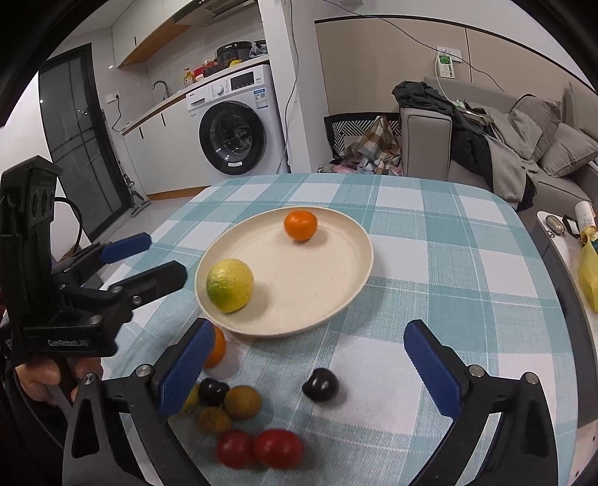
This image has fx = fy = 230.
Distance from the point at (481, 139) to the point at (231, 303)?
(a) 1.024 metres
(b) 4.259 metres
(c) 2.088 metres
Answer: a
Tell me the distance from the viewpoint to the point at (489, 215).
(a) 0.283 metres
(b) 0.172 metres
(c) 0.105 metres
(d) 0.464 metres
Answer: a
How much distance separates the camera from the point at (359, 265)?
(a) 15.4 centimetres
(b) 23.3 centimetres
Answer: b
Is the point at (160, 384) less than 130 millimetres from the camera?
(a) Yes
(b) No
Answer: a
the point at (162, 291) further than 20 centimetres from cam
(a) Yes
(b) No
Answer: b
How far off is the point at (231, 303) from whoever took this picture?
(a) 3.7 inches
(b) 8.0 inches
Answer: b
